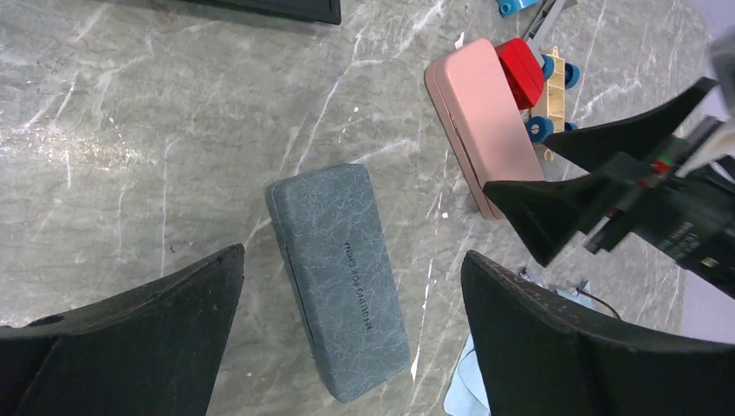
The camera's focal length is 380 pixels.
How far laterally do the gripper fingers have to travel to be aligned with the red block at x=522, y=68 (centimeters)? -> Probably 15.1 centimeters right.
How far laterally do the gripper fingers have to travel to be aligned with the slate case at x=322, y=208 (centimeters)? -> Probably 2.3 centimeters left.
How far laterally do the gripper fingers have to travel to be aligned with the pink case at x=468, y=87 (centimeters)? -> Probably 9.1 centimeters right.
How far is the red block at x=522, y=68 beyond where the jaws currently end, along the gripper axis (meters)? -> 0.247 meters ahead.
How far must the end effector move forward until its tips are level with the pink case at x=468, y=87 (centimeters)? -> Approx. 20.3 centimeters.
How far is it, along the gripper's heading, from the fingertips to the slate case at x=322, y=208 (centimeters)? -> 7.4 centimeters along the approach axis.
